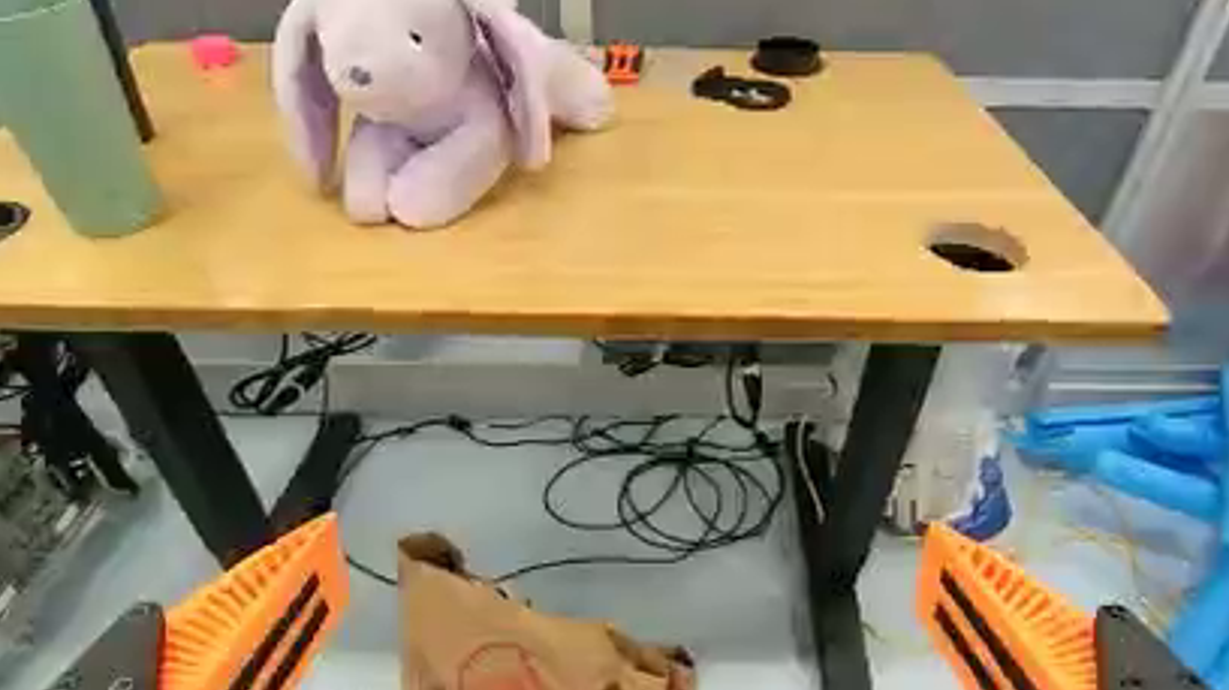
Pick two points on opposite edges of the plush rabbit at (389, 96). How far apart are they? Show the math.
Real size ≈ 20.6 cm
Endpoints: (300, 158), (516, 10)
Apparent size = √((516 − 300)² + (158 − 10)²) = 262 px
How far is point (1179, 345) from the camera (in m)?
1.34
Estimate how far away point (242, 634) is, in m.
0.13
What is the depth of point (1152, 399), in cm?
139.2
